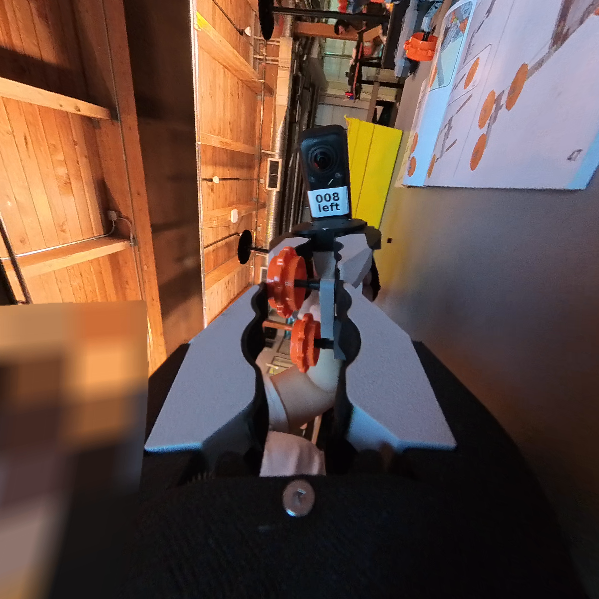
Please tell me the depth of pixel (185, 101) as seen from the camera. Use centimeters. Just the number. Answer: 259.8
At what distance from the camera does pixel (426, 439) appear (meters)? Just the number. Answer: 0.062
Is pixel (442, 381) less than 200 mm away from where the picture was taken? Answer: yes
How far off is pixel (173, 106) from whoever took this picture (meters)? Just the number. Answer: 2.629
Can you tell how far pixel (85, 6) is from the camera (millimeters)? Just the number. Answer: 2446
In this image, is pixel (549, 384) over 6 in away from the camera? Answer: no
